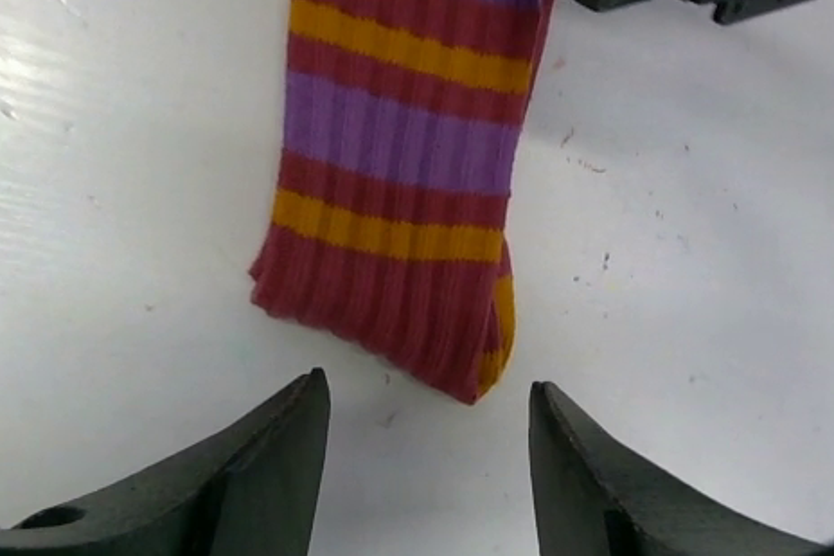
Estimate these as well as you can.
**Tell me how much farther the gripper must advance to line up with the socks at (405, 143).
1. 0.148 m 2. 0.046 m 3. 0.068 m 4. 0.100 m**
4. 0.100 m

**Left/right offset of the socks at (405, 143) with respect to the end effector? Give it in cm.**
left: 1.1 cm

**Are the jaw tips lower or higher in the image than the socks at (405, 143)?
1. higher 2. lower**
2. lower

